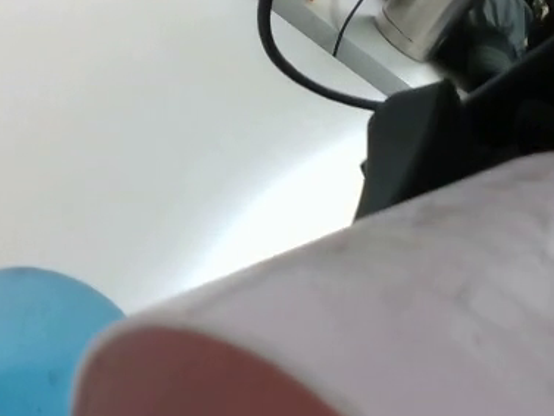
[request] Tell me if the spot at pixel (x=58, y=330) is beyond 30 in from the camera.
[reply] no
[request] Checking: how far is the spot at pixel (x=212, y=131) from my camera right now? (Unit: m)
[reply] roughly 0.65 m
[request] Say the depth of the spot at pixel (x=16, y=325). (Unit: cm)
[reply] roughly 35 cm
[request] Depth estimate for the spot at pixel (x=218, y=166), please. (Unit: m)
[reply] roughly 0.63 m
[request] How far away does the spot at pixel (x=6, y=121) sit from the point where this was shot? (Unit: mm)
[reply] roughly 539 mm
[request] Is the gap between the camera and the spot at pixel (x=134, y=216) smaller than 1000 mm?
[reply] yes
